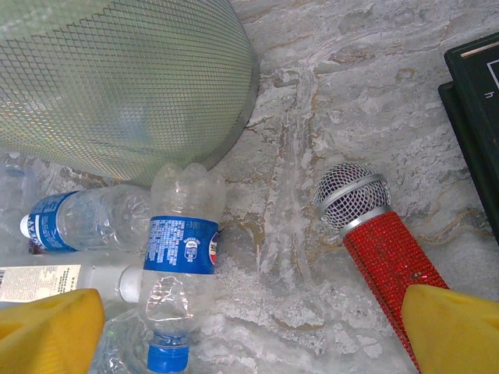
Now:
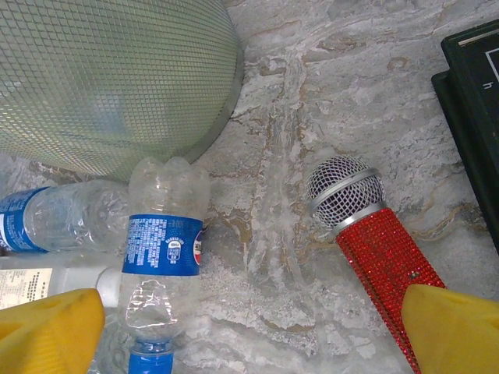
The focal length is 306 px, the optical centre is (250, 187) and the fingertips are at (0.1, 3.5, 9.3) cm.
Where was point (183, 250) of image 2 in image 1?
[200, 250]
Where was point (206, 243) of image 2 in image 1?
[221, 245]
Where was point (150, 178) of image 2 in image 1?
[171, 183]
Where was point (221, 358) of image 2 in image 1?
[233, 355]
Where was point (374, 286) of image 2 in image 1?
[378, 286]
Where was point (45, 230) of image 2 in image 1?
[75, 230]
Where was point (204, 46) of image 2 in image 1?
[221, 61]
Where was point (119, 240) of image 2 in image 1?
[141, 241]
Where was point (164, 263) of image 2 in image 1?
[182, 261]
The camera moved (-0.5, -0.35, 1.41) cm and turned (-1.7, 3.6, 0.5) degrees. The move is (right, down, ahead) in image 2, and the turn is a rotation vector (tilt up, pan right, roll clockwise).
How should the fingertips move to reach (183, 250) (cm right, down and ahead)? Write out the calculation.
Match in image 1: (200, 250)
Lens distortion: small
With the camera's turn undone = (200, 250) rotated by (1.7, -3.6, -0.5) degrees = (181, 242)
Parallax in y = 242 - 250 = -8 px, too small to triangulate
Estimated depth ~ 21.4 cm
Right of the camera = (x - centre x) * depth / focal length = (183 - 250) * 21.4 / 306 = -4.7 cm
Down from the camera = (y - centre y) * depth / focal length = (250 - 187) * 21.4 / 306 = 4.4 cm
From the fingertips = (right, down, depth) - fingertips = (-4.7, 4.4, 21.4) - (0.1, 3.5, 9.3) = (-4.8, 0.9, 12.1) cm
Between the fingers? no
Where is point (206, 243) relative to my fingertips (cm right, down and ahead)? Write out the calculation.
Match in image 1: (221, 245)
Lens distortion: small
With the camera's turn undone = (221, 245) rotated by (1.7, -3.6, -0.5) degrees = (202, 236)
Parallax in y = 236 - 243 = -7 px, too small to triangulate
Estimated depth ~ 25.7 cm
Right of the camera = (x - centre x) * depth / focal length = (206 - 250) * 25.7 / 306 = -3.7 cm
Down from the camera = (y - centre y) * depth / focal length = (243 - 187) * 25.7 / 306 = 4.7 cm
From the fingertips = (right, down, depth) - fingertips = (-3.7, 4.7, 25.7) - (0.1, 3.5, 9.3) = (-3.8, 1.2, 16.4) cm
Between the fingers? no
